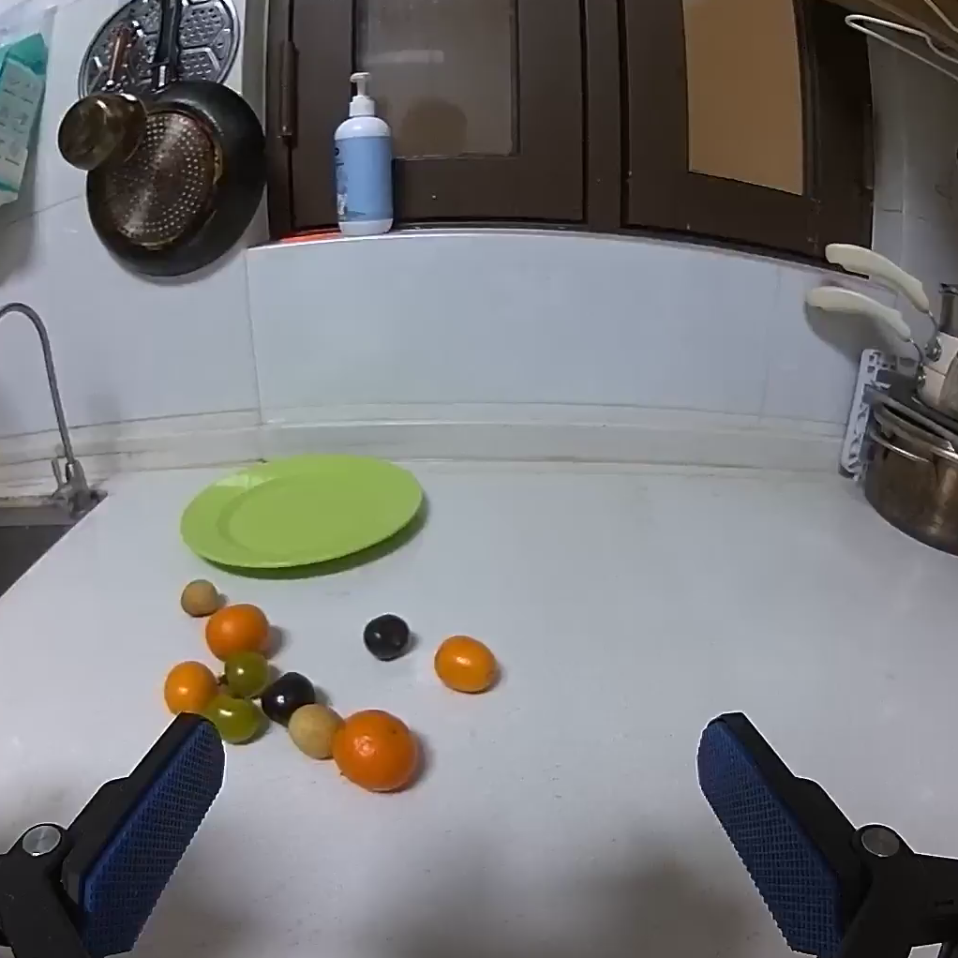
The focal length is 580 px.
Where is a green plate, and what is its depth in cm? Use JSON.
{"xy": [299, 511], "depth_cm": 52.0}
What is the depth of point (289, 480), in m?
0.568
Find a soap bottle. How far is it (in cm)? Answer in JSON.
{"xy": [361, 142], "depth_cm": 47.6}
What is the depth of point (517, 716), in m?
0.309
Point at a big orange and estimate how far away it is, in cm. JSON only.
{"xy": [236, 629], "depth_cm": 32.7}
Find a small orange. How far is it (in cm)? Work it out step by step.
Pixel: (377, 752)
Endpoints: (341, 727), (414, 776)
Apparent size = √((414 − 341)² + (776 − 727)²) = 88 px
Real size ≈ 4.1 cm
Depth = focal length × real size ÷ apparent size = 580 × 4.1 ÷ 88 = 27.0 cm
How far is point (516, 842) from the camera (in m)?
0.238
